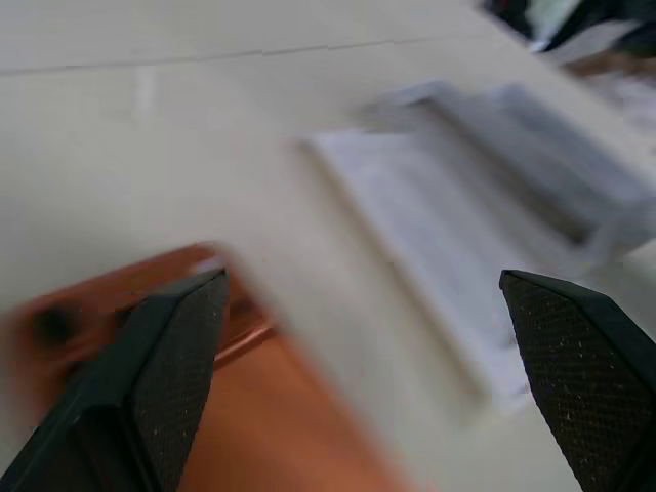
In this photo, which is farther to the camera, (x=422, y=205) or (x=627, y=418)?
(x=422, y=205)

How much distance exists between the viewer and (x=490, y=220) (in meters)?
0.26

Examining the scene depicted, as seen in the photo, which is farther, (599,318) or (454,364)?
(454,364)

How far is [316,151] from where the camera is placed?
239mm

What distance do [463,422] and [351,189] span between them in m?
0.13

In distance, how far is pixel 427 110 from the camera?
1.059 ft

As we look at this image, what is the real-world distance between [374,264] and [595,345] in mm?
132

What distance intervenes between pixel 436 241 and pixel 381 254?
0.04m

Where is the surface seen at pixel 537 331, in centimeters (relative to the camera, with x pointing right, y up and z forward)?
(4.4, -1.8, 8.5)

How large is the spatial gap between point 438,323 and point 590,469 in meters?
0.12

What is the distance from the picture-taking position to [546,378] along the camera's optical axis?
0.08 m

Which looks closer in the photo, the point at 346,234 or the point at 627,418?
the point at 627,418

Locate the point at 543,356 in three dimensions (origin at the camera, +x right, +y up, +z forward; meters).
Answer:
(0.044, -0.022, 0.082)

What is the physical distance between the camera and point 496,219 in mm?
262

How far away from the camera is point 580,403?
0.229 feet

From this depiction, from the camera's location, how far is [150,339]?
0.06 metres

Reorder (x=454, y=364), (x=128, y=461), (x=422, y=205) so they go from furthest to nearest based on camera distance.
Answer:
(x=422, y=205)
(x=454, y=364)
(x=128, y=461)

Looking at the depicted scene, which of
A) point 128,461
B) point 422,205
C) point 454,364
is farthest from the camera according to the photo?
point 422,205

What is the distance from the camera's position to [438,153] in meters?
0.29

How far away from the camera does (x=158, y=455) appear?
2.43 inches

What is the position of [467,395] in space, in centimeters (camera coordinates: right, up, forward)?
(5.7, -6.1, 16.6)

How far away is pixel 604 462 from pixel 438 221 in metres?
0.18

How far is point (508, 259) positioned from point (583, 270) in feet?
0.21
